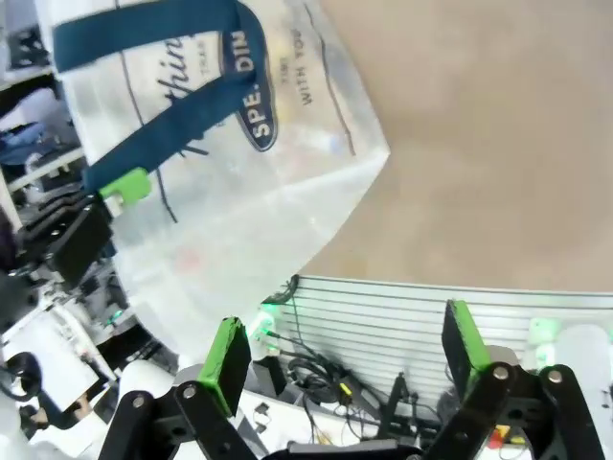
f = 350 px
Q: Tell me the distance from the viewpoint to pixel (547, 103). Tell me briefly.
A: The distance between the lens and pixel (547, 103) is 29.0 cm.
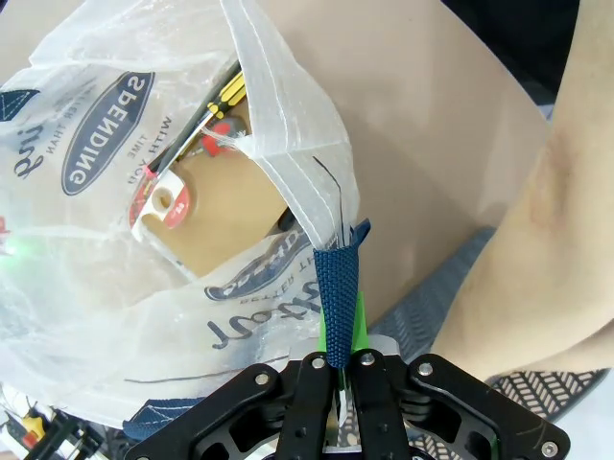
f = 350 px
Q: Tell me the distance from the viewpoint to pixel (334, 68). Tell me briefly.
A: The distance between the lens and pixel (334, 68) is 29.1 cm.
